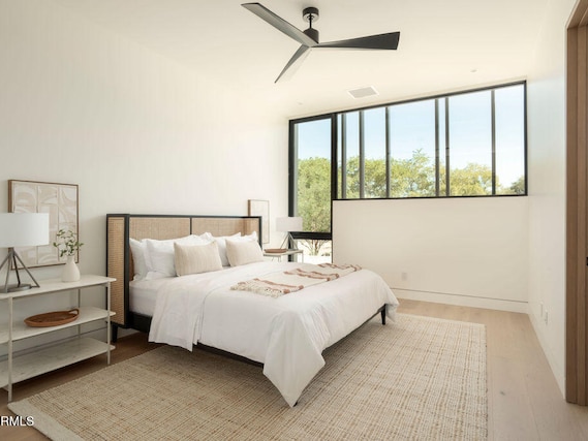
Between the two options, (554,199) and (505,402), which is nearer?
(505,402)

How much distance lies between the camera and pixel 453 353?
307cm

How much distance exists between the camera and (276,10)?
304cm

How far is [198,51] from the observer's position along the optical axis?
3.79 meters

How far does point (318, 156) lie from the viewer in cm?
610

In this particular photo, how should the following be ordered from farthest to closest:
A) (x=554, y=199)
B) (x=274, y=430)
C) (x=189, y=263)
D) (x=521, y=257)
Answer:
(x=521, y=257) → (x=189, y=263) → (x=554, y=199) → (x=274, y=430)

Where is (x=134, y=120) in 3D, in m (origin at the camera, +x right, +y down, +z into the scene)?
(-1.70, -1.07, 3.66)

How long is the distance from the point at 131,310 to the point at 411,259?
3.74 meters

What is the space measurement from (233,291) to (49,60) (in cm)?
253

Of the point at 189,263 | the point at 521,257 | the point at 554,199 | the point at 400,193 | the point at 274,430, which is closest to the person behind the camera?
the point at 274,430

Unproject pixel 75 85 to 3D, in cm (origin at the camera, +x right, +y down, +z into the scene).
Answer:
(-199, -123, 312)

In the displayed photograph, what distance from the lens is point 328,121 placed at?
6003mm

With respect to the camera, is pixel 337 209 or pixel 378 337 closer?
pixel 378 337

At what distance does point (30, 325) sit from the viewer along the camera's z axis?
2468mm

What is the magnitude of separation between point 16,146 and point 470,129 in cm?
520

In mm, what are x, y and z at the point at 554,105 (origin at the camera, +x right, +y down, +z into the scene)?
(1986, -874, 2673)

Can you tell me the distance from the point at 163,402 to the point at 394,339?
219cm

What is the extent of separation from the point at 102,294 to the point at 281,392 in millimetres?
2228

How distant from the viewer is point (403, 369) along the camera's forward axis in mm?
2763

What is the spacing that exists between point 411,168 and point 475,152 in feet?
2.84

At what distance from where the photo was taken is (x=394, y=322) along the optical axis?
395cm

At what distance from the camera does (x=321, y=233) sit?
5989mm

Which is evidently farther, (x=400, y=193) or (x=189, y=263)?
(x=400, y=193)
